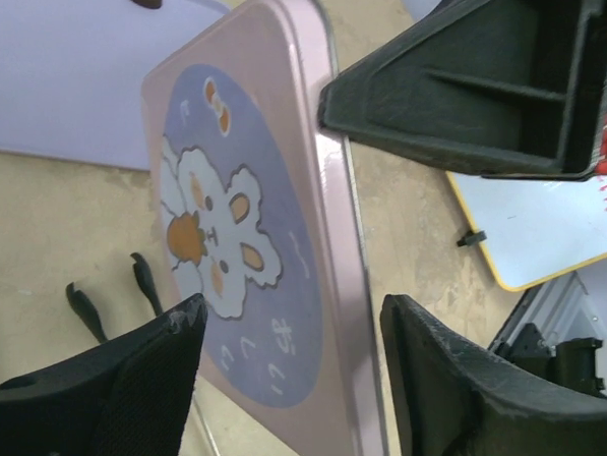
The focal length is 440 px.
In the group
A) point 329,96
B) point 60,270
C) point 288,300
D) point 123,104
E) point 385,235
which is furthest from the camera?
point 385,235

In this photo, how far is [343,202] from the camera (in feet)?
0.432

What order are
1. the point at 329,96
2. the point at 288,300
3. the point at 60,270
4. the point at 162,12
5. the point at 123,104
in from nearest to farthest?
1. the point at 329,96
2. the point at 288,300
3. the point at 60,270
4. the point at 123,104
5. the point at 162,12

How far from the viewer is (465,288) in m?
0.621

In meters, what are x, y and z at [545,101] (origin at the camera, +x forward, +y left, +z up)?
(0.136, -0.078, 0.041)

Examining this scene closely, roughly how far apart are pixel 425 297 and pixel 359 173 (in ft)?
0.612

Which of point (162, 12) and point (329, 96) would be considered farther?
point (162, 12)

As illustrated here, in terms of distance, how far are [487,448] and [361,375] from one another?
0.267ft

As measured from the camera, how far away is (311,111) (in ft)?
0.413

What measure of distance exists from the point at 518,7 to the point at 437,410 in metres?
0.132

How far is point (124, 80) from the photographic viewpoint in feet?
1.419

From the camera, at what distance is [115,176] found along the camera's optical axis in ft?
1.336

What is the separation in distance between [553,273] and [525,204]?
107 millimetres

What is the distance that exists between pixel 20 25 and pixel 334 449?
43.9cm

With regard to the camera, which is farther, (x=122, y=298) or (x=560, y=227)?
(x=560, y=227)

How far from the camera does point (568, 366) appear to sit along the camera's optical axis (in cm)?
51.6

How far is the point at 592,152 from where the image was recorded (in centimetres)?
12.9

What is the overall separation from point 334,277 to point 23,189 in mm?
335

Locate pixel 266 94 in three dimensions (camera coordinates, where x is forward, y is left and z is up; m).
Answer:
(0.137, 0.011, 0.042)

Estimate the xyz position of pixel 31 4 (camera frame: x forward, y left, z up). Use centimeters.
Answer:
(40.7, 24.6, 20.2)

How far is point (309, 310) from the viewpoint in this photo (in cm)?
14.3

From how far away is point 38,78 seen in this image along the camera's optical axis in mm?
391

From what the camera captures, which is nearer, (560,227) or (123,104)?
(123,104)
